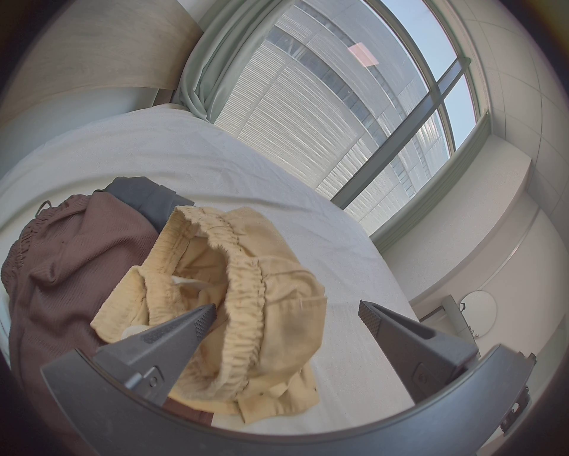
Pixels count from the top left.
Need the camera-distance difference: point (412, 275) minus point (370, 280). 33.7 in
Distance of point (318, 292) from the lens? 5.2 in
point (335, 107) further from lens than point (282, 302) Yes
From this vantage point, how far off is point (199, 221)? 5.5 in
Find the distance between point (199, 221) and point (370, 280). 29.7 in
